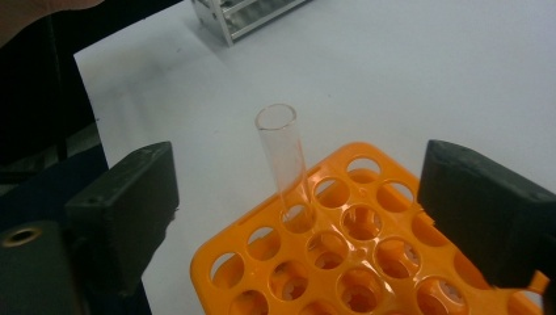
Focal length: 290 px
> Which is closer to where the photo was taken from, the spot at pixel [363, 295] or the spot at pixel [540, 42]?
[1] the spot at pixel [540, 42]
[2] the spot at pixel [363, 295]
[2]
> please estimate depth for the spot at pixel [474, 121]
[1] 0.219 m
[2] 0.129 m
[1]
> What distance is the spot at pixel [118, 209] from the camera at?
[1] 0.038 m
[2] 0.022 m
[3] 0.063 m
[3]
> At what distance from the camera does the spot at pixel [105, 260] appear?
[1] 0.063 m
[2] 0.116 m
[1]
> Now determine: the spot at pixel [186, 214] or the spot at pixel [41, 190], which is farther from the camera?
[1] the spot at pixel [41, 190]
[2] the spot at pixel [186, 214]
[1]
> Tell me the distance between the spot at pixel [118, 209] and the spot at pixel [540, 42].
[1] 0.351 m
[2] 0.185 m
[1]
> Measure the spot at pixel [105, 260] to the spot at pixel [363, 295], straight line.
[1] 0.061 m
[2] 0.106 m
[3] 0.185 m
[2]
